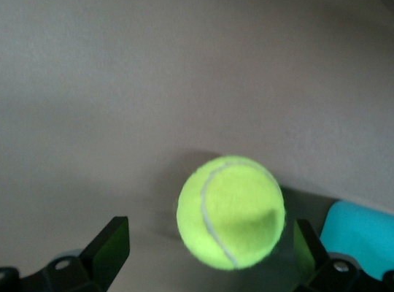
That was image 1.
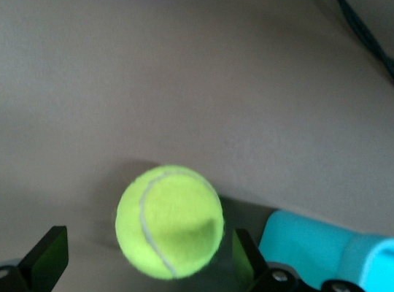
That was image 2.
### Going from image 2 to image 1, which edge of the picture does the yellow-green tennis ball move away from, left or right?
Left

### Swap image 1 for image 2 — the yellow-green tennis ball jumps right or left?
Left

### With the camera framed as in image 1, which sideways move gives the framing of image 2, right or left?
Right

